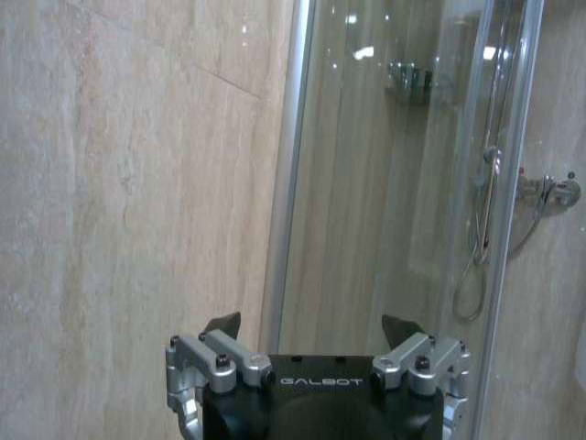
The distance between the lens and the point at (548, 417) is 1.062 metres.
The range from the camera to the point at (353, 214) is 0.647 metres.
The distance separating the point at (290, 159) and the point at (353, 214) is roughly 0.173 metres.
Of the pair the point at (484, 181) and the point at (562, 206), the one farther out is the point at (562, 206).
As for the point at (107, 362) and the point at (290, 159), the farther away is the point at (290, 159).
